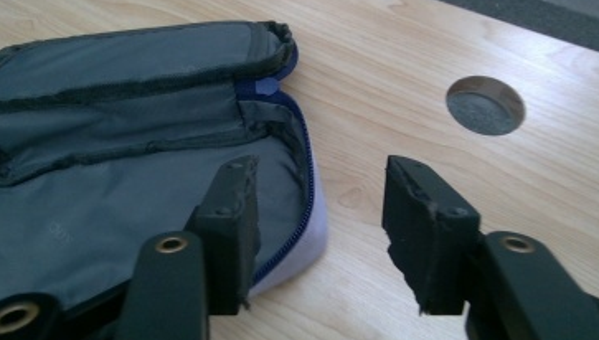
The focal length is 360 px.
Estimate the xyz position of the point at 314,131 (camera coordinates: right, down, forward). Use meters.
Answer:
(0.010, -0.025, 0.234)

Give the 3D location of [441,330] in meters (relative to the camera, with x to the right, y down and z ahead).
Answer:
(0.069, 0.078, 0.176)

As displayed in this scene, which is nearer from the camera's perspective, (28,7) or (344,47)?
(344,47)

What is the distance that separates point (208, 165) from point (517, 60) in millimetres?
228

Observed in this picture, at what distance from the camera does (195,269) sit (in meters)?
0.063

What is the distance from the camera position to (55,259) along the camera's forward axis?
0.619 ft

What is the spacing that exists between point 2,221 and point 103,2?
0.204 meters

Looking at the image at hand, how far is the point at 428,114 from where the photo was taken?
237 millimetres

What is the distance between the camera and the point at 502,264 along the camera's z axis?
0.214 ft

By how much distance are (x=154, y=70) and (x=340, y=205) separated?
0.137 m

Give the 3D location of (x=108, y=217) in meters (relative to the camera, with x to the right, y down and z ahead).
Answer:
(-0.108, 0.027, 0.201)

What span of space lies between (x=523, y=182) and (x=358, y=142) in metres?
0.099

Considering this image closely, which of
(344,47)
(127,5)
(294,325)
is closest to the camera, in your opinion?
(294,325)

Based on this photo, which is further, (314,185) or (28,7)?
(28,7)

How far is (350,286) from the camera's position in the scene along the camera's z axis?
187 mm

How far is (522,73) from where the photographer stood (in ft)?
0.824

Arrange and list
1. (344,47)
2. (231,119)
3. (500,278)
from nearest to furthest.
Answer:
(500,278)
(231,119)
(344,47)

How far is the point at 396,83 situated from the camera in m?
0.251

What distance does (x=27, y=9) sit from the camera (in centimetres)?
30.3

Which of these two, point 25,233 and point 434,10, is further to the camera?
point 434,10

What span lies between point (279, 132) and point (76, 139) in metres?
0.123

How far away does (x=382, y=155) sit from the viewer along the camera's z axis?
8.81 inches

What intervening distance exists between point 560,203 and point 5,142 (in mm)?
326
